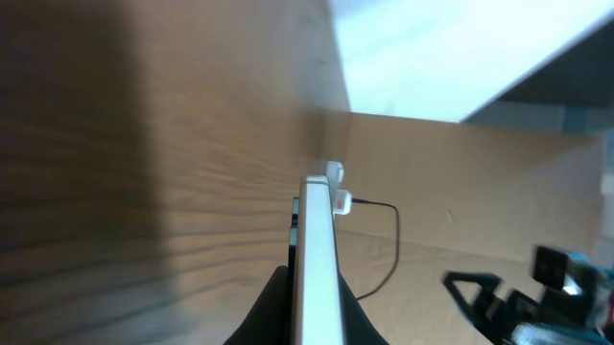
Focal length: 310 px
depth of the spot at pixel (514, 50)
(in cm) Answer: About 50.2 cm.
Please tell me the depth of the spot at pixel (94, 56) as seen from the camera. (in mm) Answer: Its depth is about 95 mm.
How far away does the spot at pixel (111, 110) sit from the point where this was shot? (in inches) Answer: Maybe 4.1 in.
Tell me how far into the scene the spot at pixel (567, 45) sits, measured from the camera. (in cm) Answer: Estimated at 46.7 cm.
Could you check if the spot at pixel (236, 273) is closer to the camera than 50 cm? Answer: yes
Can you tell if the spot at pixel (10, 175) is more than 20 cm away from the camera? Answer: no
